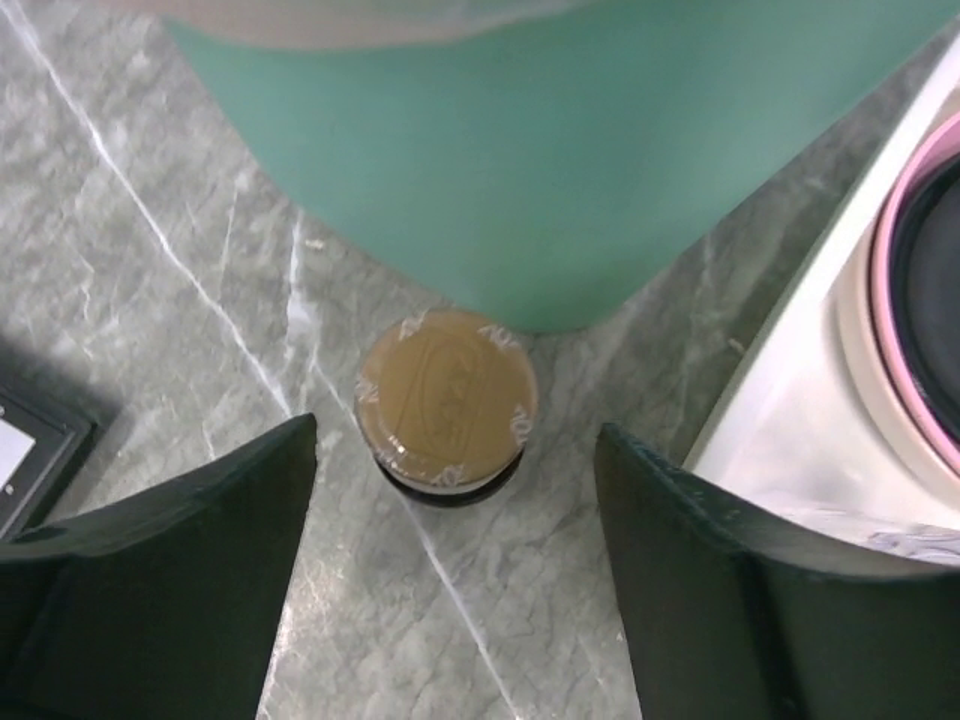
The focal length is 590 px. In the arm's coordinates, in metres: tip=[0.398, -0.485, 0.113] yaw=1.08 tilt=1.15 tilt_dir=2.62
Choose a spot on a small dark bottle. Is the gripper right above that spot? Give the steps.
Small dark bottle: at (446, 398)
Spot straight below the gripper: (454, 433)
Error right in the picture: about -0.002 m
Error up in the picture: about -0.005 m (as if seen from straight overhead; perspective puts the point's pixel above the landing spot)
Picture right, in the arm's axes = (cos(yaw), sin(yaw)) = (cos(1.08), sin(1.08)) = (0.471, 0.882)
Picture up, in the arm's axes = (-sin(yaw), cos(yaw)) = (-0.882, 0.471)
Move = error right * picture right + error up * picture up = -0.002 * (0.471, 0.882) + (-0.005) * (-0.882, 0.471) = (0.003, -0.004) m
Goal = tip + move = (0.398, -0.485) + (0.003, -0.004) = (0.401, -0.489) m
Length of the move = sqrt(0.003^2 + (-0.004)^2) = 0.005 m
Lined up (within 0.02 m)? 0.005 < 0.02, so yes
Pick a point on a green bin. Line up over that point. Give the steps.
Green bin: at (527, 150)
Spot straight below the gripper: (454, 433)
Error right in the picture: about 0.011 m
Error up in the picture: about 0.042 m
Picture right, in the arm's axes = (cos(yaw), sin(yaw)) = (cos(1.08), sin(1.08)) = (0.471, 0.882)
Picture up, in the arm's axes = (-sin(yaw), cos(yaw)) = (-0.882, 0.471)
Move = error right * picture right + error up * picture up = 0.011 * (0.471, 0.882) + 0.042 * (-0.882, 0.471) = (-0.032, 0.029) m
Goal = tip + move = (0.398, -0.485) + (-0.032, 0.029) = (0.366, -0.456) m
Length of the move = sqrt((-0.032)^2 + 0.029^2) = 0.043 m
Already lined up (within 0.02 m)? 0.043 >= 0.02, so no
